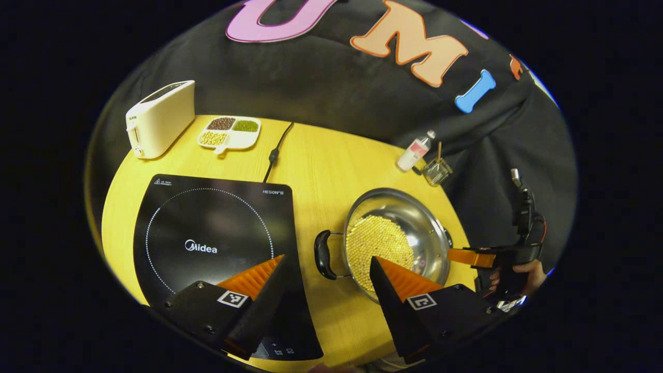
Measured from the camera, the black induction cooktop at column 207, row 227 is 0.176m away.
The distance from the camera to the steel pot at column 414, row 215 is 0.350m.
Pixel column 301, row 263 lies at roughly 0.245m from the camera.
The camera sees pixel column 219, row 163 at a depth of 0.294m.
